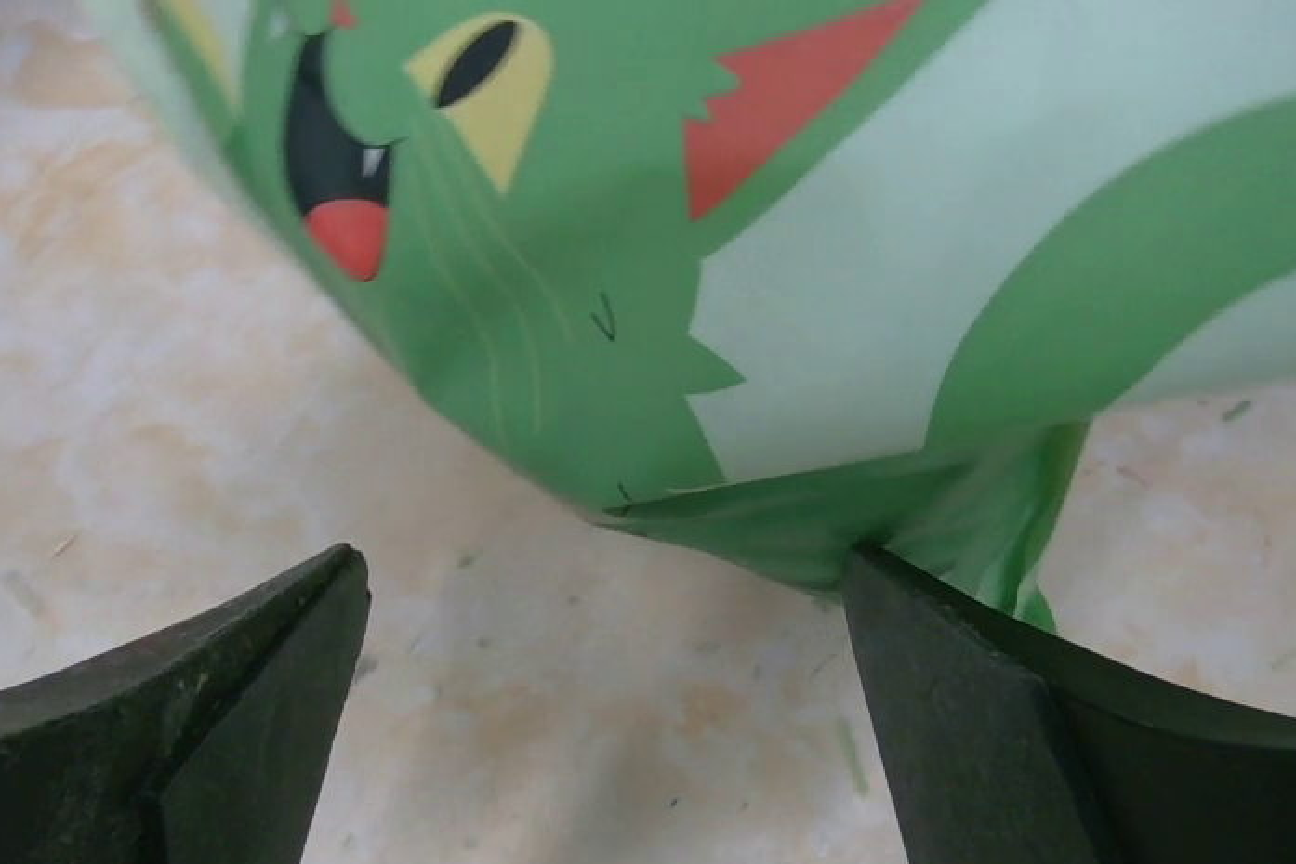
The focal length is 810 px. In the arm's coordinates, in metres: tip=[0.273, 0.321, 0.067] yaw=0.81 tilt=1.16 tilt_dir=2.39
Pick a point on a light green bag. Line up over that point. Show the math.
Light green bag: at (767, 249)
Spot straight below the gripper: (611, 562)
Gap right in the image ≈ 0.017 m
Gap up in the image ≈ 0.017 m
Image right, in the arm's axes = (cos(yaw), sin(yaw)) = (cos(0.81), sin(0.81)) = (0.689, 0.724)
Image up, in the arm's axes = (-sin(yaw), cos(yaw)) = (-0.724, 0.689)
Move = gap right · image right + gap up · image up = 0.017 · (0.689, 0.724) + 0.017 · (-0.724, 0.689) = (-0.001, 0.024) m
Target = tip + move = (0.273, 0.321) + (-0.001, 0.024) = (0.272, 0.345) m
Distance to move = √((-0.001)² + 0.024²) = 0.024 m
Lined up already (within 0.02 m)? 0.024 ≥ 0.02, so no
